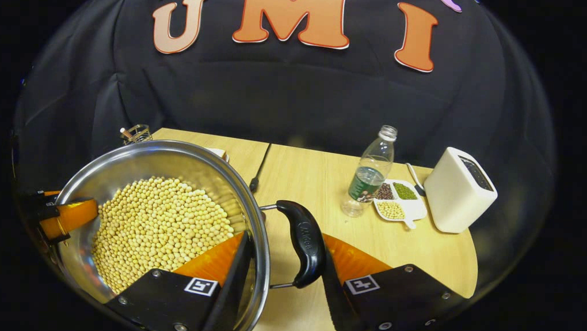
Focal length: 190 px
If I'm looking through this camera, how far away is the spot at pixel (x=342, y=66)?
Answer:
About 0.485 m.
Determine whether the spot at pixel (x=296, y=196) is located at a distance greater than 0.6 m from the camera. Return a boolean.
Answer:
False
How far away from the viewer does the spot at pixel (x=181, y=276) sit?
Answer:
About 0.065 m.
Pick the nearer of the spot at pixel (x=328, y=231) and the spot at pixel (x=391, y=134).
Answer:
The spot at pixel (x=391, y=134).
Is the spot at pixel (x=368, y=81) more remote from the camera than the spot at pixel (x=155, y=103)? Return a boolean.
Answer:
False
